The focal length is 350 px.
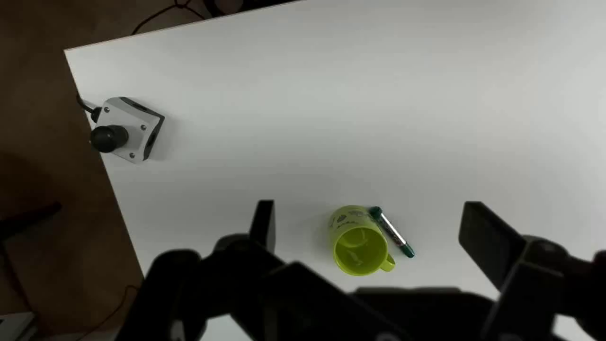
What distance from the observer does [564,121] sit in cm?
59.1

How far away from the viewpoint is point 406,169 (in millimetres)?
605

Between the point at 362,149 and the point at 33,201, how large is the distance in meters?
1.469

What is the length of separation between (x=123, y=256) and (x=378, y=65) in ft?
4.569

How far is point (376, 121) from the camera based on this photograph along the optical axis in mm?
583

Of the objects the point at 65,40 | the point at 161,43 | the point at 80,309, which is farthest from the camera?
the point at 80,309

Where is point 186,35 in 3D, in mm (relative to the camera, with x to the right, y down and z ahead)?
(-185, -213, 541)

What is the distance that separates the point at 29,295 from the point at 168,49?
1573mm

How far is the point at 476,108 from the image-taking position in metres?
0.582

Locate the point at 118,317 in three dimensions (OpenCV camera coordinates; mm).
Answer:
(-838, 654, 1563)

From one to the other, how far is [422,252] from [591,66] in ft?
1.364

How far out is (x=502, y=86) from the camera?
0.573 meters

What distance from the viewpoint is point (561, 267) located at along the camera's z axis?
4.19 inches

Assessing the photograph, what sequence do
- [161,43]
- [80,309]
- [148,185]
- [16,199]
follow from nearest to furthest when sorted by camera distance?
[161,43] → [148,185] → [16,199] → [80,309]

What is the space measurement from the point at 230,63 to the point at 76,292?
4.877ft

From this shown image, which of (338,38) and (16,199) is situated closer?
(338,38)

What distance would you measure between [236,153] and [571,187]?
597 mm

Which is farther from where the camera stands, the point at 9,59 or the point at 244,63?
the point at 9,59

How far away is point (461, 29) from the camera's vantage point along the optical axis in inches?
21.59

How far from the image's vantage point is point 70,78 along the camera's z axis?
130.6 centimetres

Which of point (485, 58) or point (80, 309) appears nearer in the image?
point (485, 58)

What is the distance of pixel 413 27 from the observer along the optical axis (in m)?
0.546

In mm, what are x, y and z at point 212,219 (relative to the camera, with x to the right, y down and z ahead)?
(-166, 84, 623)
